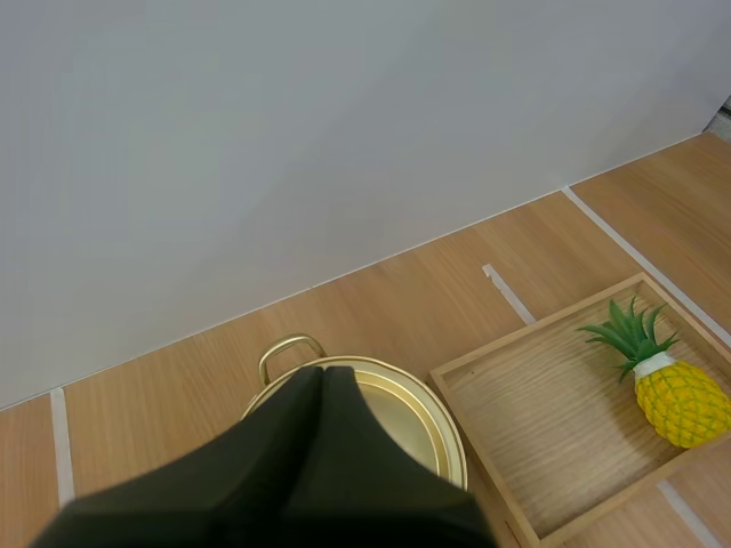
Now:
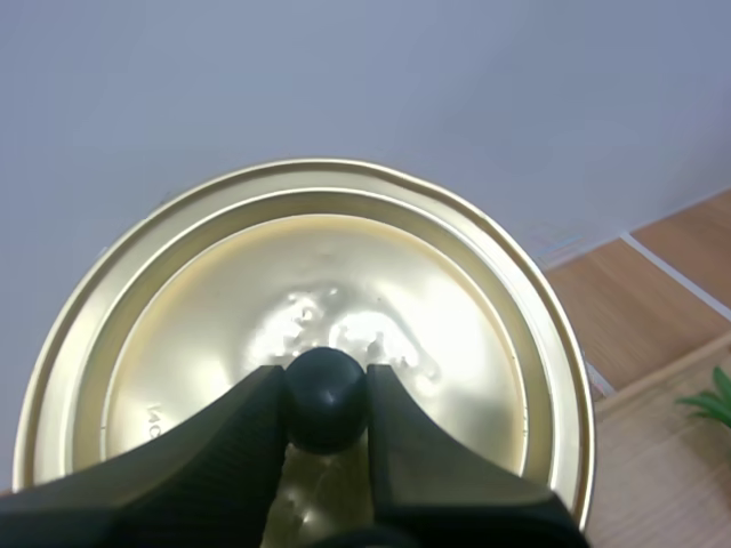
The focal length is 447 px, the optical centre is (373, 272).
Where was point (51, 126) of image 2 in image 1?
[47, 78]
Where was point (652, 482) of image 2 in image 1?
[554, 392]
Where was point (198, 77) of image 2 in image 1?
[172, 39]
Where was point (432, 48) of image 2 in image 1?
[377, 18]
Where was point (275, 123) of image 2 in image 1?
[240, 80]
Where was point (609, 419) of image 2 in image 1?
[527, 344]
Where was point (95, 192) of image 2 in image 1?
[85, 135]
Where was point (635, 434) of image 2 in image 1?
[547, 355]
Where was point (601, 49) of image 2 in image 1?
[532, 20]
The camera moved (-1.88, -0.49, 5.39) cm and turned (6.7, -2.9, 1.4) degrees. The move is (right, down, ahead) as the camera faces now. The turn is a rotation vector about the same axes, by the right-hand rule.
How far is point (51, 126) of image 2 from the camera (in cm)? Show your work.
Match in image 1: (47, 78)
Lens distortion: small
Corrected for the turn = (47, 78) rotated by (-6.7, 2.9, -1.4) degrees = (89, 150)
Parallax in x = 89 − 51 = 38 px
Pixels from centre = 89 − 373 = -284 px
Depth = (focal length × move right − pixels from centre × move ahead) / parallax = (447 × (-1.88) − (-284) × 5.39) / 38 = (-840.36 − (-1530.76)) / 38 = 690.4 / 38 = 18.2 cm
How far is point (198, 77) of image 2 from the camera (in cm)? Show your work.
Match in image 1: (172, 39)
Lens distortion: small
Corrected for the turn = (172, 39) rotated by (-6.7, 2.9, -1.4) degrees = (203, 110)
Parallax in y = 110 − 77 = 33 px
Pixels from centre = 110 − 272 = -162 px
Depth = (focal length × move down − pixels from centre × move ahead) / parallax = (447 × (-0.49) − (-162) × 5.39) / 33 = (-219.03 − (-873.18)) / 33 = 654.15 / 33 = 19.8 cm
